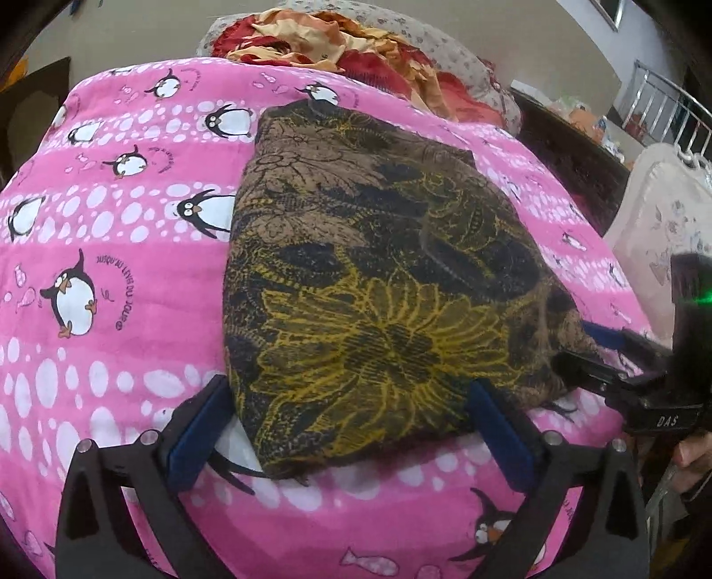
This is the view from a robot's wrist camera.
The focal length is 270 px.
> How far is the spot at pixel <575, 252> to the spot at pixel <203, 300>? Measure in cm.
46cm
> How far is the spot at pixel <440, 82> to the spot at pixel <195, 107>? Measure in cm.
92cm
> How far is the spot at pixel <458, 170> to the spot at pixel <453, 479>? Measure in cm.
24cm
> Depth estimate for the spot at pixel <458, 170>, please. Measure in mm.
220mm
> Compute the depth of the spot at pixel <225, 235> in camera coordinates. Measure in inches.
6in
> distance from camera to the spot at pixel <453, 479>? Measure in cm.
9cm
